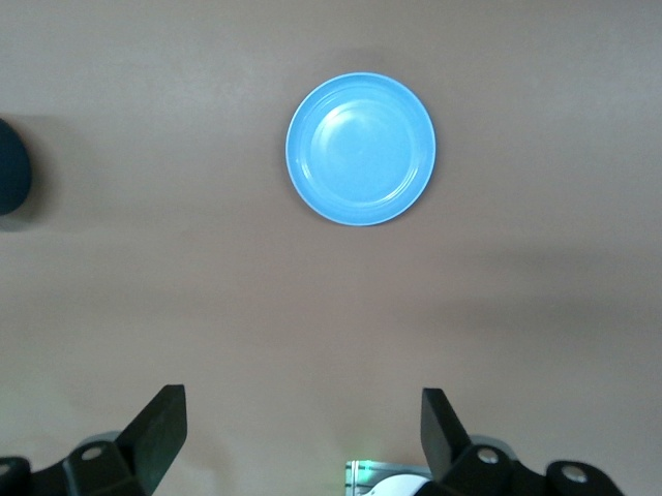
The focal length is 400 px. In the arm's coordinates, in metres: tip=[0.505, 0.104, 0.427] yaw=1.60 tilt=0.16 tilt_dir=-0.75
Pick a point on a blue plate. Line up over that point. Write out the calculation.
Blue plate: at (359, 147)
Where the gripper would land: (355, 226)
Offset right in the image ≈ 0.004 m
Offset up in the image ≈ 0.107 m
Image right, in the arm's axes = (cos(yaw), sin(yaw)) = (cos(1.60), sin(1.60)) = (-0.029, 1.000)
Image up, in the arm's axes = (-sin(yaw), cos(yaw)) = (-1.000, -0.029)
Move = offset right × image right + offset up × image up = 0.004 × (-0.029, 1.000) + 0.107 × (-1.000, -0.029) = (-0.107, 0.001) m
New position = tip + move = (0.505, 0.104) + (-0.107, 0.001) = (0.398, 0.105) m
Distance to move = √((-0.107)² + 0.001²) = 0.107 m
Already lined up (within 0.02 m)? 0.107 ≥ 0.02, so no
